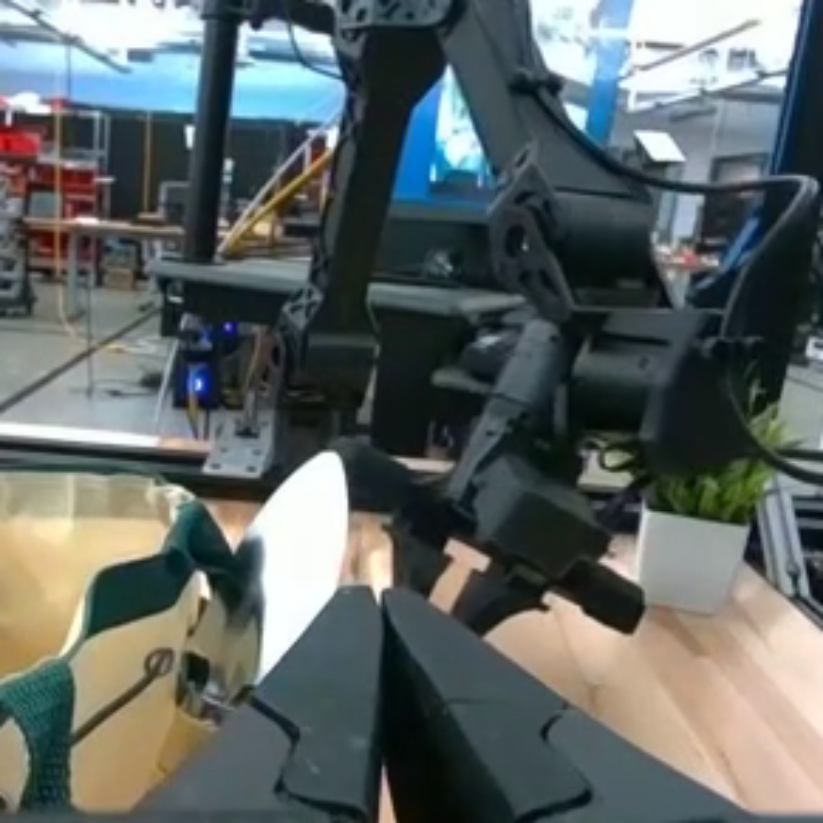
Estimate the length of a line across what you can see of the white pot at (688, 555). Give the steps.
True size ≈ 5.1 cm
Edges: (638, 555), (736, 571)
Apparent size = √((736 - 638)² + (571 - 555)²) = 99 px
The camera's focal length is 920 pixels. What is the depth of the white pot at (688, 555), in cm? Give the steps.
Depth = focal length · true size / apparent size = 920 · 5.1 / 99 = 47.4 cm
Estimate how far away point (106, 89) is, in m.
3.956
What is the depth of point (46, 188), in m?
3.988
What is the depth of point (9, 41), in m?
3.880
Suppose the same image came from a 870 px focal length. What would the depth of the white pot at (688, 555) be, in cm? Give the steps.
Depth = focal length · true size / apparent size = 870 · 5.1 / 99 = 44.8 cm
